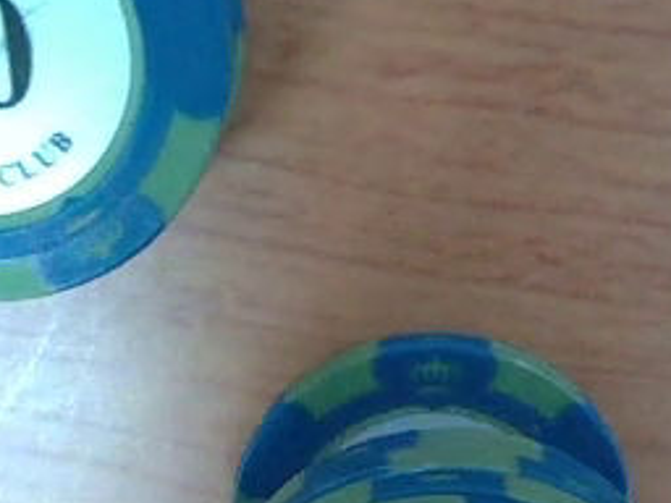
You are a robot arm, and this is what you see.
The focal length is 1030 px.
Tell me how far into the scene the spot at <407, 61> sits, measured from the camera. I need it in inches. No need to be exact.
approximately 4 in

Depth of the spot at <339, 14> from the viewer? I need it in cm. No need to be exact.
approximately 9 cm

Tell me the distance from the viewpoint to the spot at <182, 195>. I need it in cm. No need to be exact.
approximately 8 cm

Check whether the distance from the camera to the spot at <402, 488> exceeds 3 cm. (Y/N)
Y

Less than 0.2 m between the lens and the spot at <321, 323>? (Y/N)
Y

